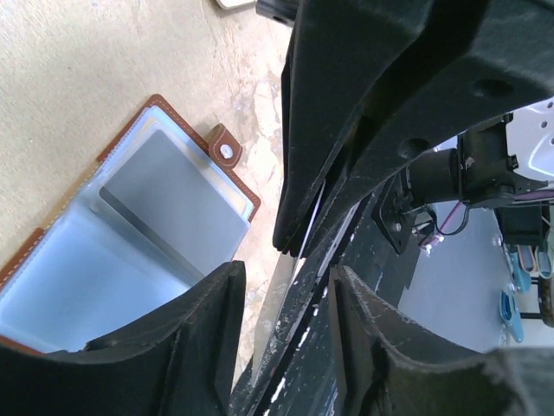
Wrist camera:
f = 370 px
* **farther of pixel column 299, row 229 and pixel column 197, row 107:** pixel column 197, row 107
* **distance pixel column 361, row 48 to pixel column 262, row 168:** 22 centimeters
* **far object pixel column 388, row 120 vs pixel column 394, row 53:** pixel column 388, row 120
